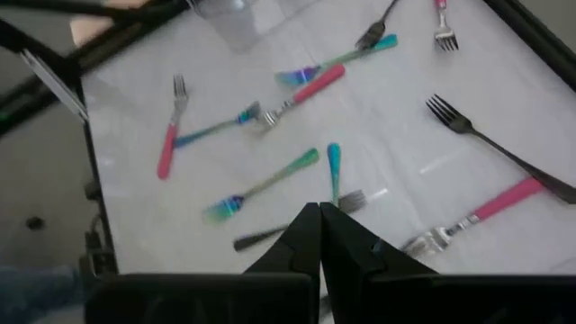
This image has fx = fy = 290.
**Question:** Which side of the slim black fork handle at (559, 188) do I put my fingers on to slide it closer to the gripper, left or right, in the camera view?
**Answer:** right

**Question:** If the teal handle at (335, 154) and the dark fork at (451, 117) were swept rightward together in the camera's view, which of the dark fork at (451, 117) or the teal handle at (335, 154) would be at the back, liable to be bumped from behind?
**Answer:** the teal handle

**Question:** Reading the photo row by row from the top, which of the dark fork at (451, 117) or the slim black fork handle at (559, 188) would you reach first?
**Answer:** the dark fork

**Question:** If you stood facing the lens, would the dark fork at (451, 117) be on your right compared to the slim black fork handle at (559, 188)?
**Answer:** yes

